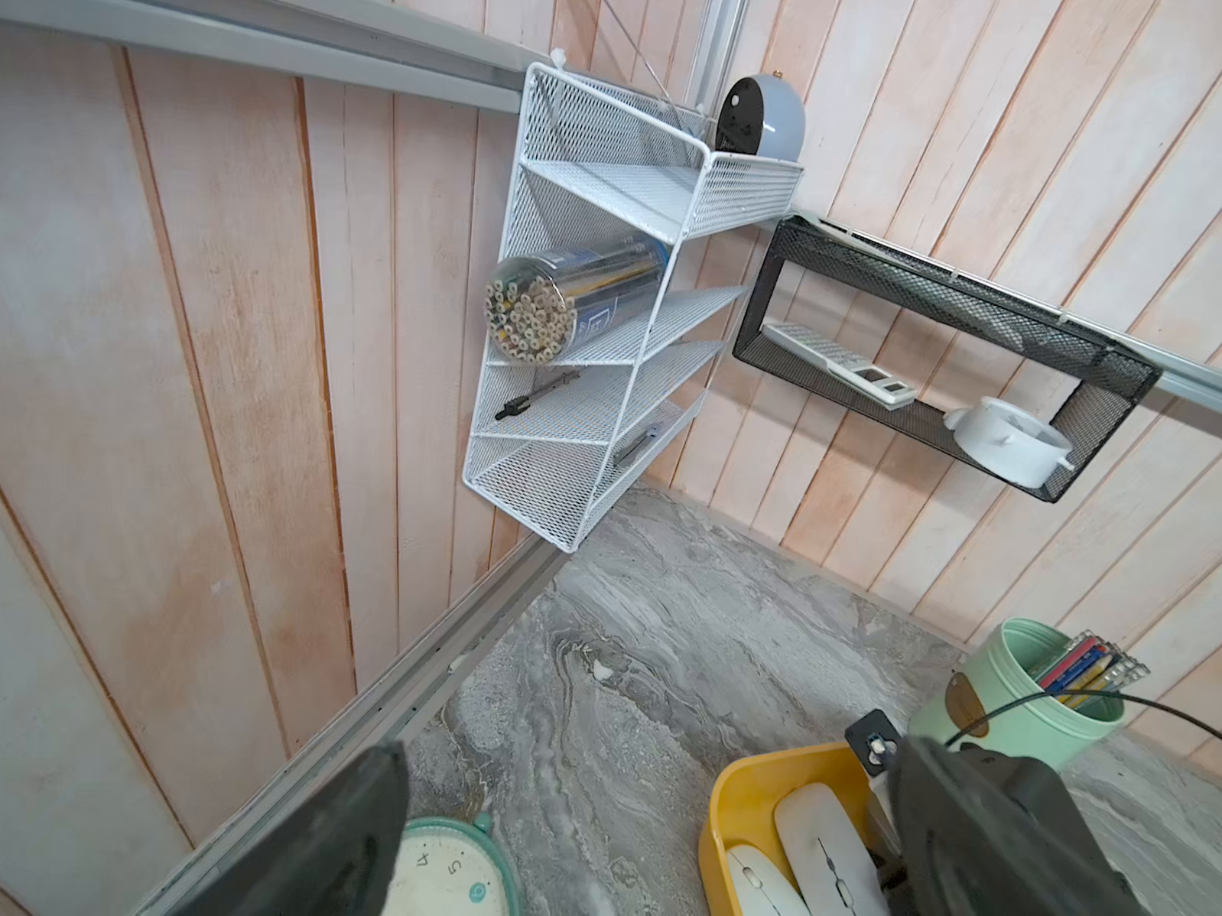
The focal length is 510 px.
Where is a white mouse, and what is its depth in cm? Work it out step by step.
Position in the image: (823, 844)
Edges: (793, 871), (863, 843)
Apparent size = sqrt((863 - 793)**2 + (871 - 843)**2) = 75 px
Actual size ~ 5.6 cm
Depth = focal length * actual size / apparent size = 510 * 5.6 / 75 = 38.1 cm
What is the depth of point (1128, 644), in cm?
62.1
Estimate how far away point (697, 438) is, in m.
0.74
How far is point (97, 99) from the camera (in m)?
0.18
